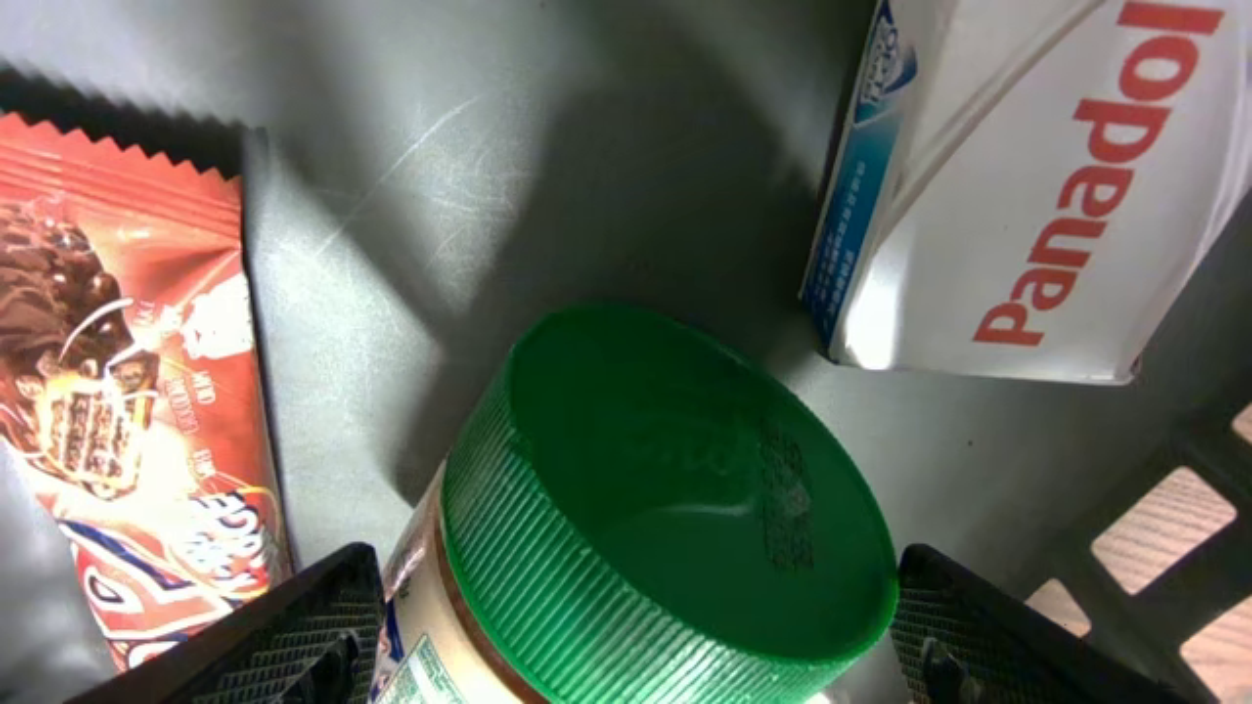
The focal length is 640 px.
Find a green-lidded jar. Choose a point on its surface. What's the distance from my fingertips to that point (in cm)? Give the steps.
Where the fingertips would meet: pixel (624, 577), depth ≈ 9.5 cm
Green-lidded jar: pixel (656, 511), depth ≈ 7.8 cm
Ahead = object depth - fingertip depth = 7.8 - 9.5 = -1.7 cm
Right of the fingertips ≈ 0.4 cm
Down from the fingertips ≈ -1.4 cm
Straight-line distance = sqrt(ahead^2 + right^2 + down^2) = sqrt((-1.7)^2 + 0.4^2 + (-1.4)^2) = 2.2 cm
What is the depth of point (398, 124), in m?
0.10
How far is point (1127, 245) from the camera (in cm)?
9.4
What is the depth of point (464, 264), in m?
0.11
